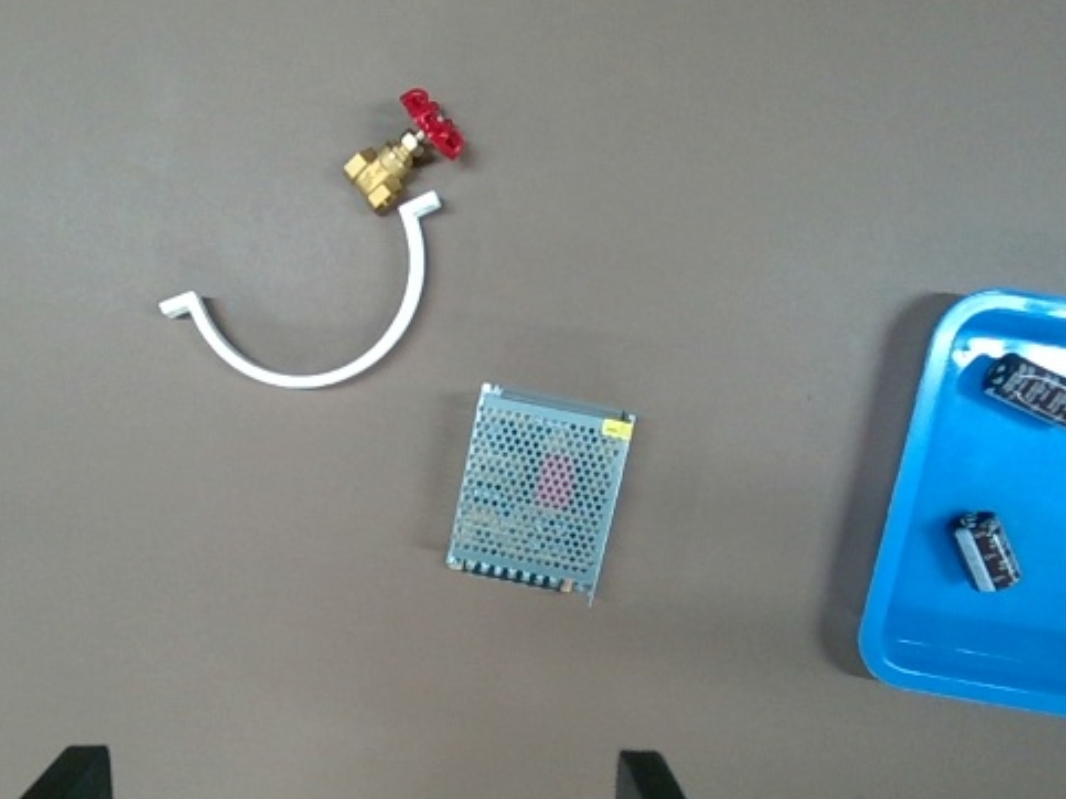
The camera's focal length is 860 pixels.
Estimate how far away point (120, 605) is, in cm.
62.6
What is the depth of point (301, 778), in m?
0.636
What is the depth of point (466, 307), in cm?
57.8
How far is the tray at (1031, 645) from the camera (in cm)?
55.1
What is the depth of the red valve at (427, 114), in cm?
51.4
